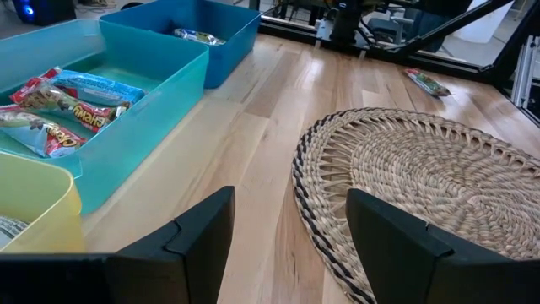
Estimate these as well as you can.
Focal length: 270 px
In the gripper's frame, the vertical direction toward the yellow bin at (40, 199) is down.
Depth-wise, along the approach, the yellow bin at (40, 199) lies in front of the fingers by 6 cm.
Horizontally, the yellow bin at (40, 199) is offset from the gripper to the left.
